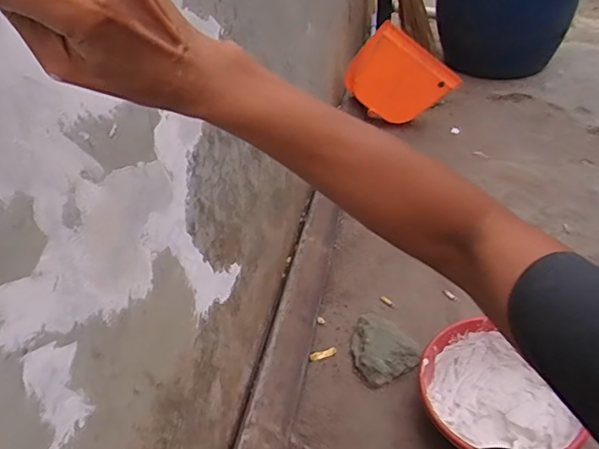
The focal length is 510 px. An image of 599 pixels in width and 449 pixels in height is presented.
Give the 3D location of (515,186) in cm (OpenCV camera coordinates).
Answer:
(59.2, -10.5, 137.2)

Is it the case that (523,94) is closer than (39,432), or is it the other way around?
(39,432)

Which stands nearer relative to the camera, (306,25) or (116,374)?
(116,374)

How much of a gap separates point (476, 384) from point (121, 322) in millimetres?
653

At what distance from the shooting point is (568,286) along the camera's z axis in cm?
29.0

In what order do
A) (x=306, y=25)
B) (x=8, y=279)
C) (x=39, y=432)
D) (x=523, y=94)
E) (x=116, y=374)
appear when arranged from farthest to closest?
(x=523, y=94), (x=306, y=25), (x=116, y=374), (x=39, y=432), (x=8, y=279)

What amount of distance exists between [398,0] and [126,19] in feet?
6.035

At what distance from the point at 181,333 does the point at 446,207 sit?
1.238 feet

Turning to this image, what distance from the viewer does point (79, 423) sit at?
1.384 ft

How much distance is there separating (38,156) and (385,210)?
235 mm

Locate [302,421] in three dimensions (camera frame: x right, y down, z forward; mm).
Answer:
(5, 336, 875)

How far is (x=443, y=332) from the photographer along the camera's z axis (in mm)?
893

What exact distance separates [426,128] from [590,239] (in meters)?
0.616

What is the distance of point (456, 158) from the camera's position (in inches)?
58.17

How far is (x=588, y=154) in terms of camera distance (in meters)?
1.468

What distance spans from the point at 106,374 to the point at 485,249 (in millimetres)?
334

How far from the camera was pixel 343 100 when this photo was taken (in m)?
1.591

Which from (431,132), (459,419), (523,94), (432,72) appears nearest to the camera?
(459,419)

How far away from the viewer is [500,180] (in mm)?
1383

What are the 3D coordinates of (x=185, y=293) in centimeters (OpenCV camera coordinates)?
(-13.1, 8.0, 60.2)

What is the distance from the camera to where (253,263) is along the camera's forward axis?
0.839 m

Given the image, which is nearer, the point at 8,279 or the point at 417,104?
the point at 8,279

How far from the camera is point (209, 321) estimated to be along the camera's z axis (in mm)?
673
